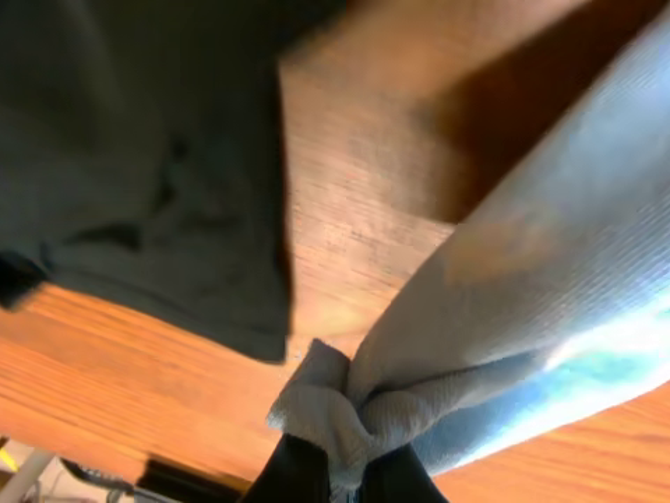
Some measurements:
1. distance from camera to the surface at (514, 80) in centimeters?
11.5
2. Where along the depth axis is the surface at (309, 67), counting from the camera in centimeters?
12.6
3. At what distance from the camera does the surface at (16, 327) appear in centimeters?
25.3
